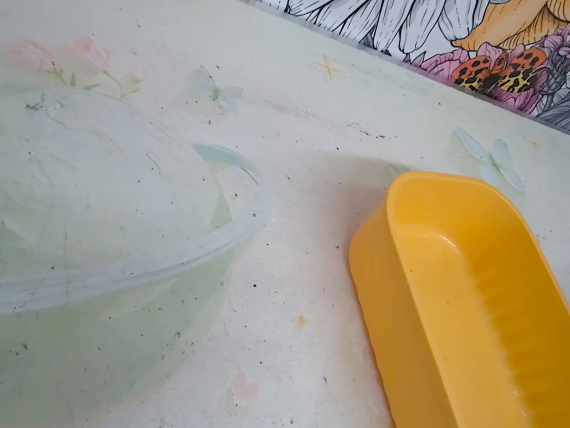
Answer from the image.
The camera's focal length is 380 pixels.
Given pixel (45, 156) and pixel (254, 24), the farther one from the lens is pixel (254, 24).
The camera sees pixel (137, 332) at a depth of 20.9cm.
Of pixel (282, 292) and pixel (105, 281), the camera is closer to pixel (105, 281).
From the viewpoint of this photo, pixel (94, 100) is 27.1cm away.
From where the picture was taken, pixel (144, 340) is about 20.8cm away.
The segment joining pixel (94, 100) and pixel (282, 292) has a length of 18.2cm.
